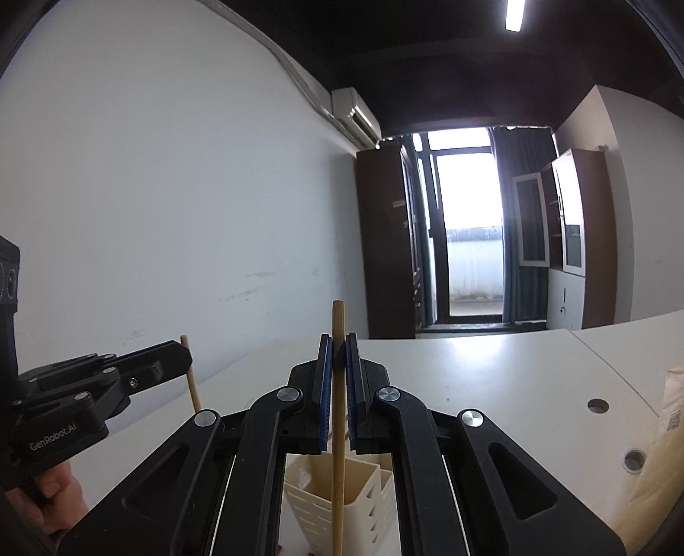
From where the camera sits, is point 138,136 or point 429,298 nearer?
point 138,136

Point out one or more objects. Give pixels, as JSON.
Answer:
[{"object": "darker bamboo chopstick", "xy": [338, 430]}]

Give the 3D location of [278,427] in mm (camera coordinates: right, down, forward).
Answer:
(-19, 44, 68)

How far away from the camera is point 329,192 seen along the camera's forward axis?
1649 mm

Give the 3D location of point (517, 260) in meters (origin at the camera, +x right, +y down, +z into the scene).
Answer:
(1.814, -0.184, 2.316)

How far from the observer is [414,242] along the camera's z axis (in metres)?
2.172

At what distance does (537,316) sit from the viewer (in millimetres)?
2241

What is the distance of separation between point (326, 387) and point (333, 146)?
6.245ft

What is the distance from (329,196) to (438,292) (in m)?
1.840

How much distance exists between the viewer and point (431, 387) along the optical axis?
54.6 centimetres

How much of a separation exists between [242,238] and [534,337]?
108.1cm

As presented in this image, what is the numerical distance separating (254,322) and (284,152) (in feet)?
2.680

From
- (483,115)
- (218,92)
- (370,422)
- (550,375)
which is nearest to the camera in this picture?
(370,422)

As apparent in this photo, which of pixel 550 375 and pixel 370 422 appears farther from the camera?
pixel 550 375

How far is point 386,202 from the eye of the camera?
2.005 metres

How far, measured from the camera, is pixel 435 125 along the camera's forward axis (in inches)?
90.79

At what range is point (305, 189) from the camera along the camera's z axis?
1373 mm

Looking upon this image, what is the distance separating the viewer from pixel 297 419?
7.4 centimetres
